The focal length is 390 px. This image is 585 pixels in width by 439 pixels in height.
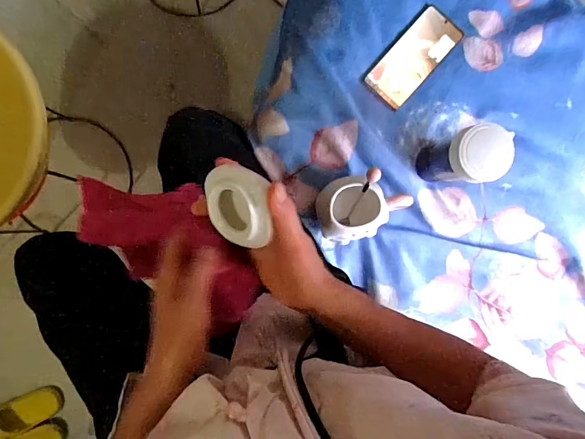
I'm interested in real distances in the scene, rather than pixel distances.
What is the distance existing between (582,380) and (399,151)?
18.78 inches

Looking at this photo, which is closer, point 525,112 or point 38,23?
point 525,112

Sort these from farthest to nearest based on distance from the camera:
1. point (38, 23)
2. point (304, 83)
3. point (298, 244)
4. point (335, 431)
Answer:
1. point (38, 23)
2. point (304, 83)
3. point (298, 244)
4. point (335, 431)

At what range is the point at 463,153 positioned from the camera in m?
0.49

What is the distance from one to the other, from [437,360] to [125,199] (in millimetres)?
364

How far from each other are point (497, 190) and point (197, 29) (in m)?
0.96

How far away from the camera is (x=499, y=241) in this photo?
0.63 meters

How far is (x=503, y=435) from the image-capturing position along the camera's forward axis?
0.705 feet

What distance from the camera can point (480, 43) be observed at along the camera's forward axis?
619mm

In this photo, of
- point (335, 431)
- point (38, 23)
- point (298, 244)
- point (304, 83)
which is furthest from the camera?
point (38, 23)

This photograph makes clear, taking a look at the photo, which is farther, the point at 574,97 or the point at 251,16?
the point at 251,16

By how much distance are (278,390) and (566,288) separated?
57.2 centimetres

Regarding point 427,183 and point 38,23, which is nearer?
point 427,183

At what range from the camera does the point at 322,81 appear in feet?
1.94

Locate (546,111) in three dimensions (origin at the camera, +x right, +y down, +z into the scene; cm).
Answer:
(39.7, -16.8, 63.0)

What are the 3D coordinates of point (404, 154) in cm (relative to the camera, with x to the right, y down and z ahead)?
(17.2, -9.9, 61.1)

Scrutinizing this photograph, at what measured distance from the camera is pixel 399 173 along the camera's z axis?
1.986ft

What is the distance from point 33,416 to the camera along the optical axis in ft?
3.51

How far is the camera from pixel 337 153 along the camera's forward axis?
0.60m

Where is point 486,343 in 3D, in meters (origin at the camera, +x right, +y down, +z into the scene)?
(0.308, 0.198, 0.622)

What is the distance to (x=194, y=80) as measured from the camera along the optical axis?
1204mm

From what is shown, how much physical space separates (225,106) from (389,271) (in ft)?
2.77

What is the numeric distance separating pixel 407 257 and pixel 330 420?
1.288ft
